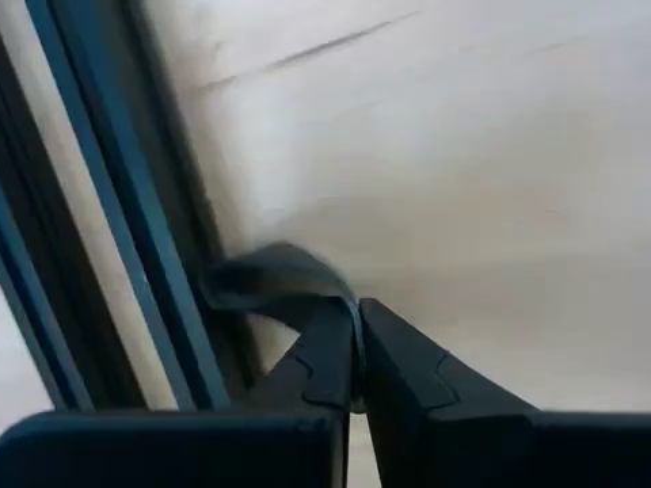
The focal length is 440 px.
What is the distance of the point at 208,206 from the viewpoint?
12.8cm

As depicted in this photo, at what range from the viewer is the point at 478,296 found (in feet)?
0.36

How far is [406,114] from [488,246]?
0.121ft

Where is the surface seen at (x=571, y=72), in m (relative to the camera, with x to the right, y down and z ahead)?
(0.050, -0.035, 0.091)

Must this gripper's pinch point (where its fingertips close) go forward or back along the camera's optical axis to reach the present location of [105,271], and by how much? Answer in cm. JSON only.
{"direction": "forward", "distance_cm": 4.0}

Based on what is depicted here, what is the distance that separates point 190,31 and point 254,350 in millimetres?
93

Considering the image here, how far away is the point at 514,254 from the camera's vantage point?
0.10 meters

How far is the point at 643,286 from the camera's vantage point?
0.322 feet

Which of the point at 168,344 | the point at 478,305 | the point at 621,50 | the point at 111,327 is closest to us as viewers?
the point at 621,50

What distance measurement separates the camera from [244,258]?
12.7 cm

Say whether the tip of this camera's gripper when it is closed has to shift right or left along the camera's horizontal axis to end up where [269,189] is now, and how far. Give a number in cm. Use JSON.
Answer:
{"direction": "left", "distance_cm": 2.2}

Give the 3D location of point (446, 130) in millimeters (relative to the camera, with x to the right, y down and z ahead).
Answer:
(28, -26, 102)

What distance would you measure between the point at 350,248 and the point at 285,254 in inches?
0.74

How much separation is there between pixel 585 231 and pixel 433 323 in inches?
1.63

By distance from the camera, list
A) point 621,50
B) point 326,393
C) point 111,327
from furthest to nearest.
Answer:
point 111,327 → point 621,50 → point 326,393

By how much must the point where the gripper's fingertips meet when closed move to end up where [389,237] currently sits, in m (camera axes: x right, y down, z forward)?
(0.010, -0.022, 0.004)

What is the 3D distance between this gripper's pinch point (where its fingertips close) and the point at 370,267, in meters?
0.02

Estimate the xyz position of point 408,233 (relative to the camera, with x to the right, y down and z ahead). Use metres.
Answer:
(0.021, -0.003, 0.112)

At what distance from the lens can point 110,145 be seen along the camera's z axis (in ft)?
0.40

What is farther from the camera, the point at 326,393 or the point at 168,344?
the point at 168,344

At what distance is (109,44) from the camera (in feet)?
0.37

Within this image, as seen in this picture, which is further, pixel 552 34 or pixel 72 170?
pixel 72 170

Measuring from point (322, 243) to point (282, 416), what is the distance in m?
0.09

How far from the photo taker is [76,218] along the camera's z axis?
147 millimetres

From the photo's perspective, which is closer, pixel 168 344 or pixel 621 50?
pixel 621 50

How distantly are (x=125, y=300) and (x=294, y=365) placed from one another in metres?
0.10

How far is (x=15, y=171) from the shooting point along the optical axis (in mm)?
140
